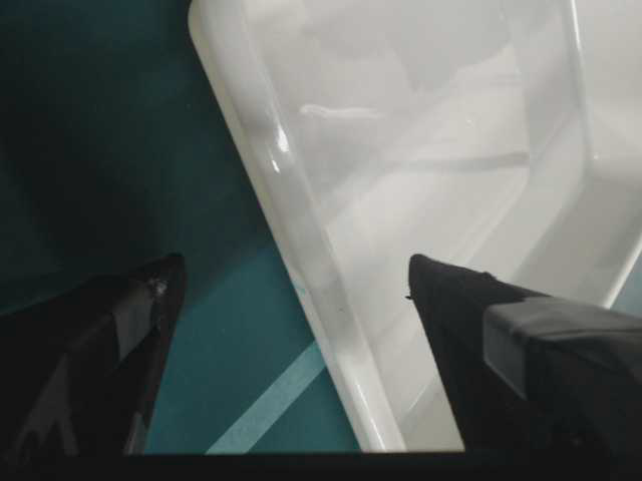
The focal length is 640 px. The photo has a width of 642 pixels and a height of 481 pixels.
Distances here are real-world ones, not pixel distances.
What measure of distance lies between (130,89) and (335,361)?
0.081m

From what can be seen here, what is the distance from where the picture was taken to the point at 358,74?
0.201 m

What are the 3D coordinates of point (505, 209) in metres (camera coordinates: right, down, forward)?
(0.087, -0.012, 0.283)

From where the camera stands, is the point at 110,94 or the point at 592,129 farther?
the point at 592,129

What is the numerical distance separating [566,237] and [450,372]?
0.209 metres

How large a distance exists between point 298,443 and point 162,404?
55 millimetres

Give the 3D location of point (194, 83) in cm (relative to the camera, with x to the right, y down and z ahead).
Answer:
(-2.8, -3.7, 15.6)

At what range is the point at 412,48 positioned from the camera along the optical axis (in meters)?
0.221

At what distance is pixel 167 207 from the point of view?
15.3 cm

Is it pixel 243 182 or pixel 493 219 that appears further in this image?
pixel 493 219

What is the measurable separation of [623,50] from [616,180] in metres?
0.071

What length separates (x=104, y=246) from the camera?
142 mm

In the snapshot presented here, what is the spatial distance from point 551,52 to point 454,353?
21.8 cm

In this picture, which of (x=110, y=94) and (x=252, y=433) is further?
(x=252, y=433)

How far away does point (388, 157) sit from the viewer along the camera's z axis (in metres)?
0.217

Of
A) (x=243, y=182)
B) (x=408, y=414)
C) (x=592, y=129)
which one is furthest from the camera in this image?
(x=592, y=129)

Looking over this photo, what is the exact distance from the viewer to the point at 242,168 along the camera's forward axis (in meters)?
0.170

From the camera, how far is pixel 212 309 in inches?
6.55

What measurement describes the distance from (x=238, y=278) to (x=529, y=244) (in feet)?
0.594

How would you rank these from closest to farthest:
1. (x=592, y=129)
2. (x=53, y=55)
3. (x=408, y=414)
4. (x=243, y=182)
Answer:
(x=53, y=55)
(x=243, y=182)
(x=408, y=414)
(x=592, y=129)

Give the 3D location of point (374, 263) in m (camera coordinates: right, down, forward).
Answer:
(0.022, 0.009, 0.217)

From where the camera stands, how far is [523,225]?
0.298 metres

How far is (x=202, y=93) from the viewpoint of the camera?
0.520 feet
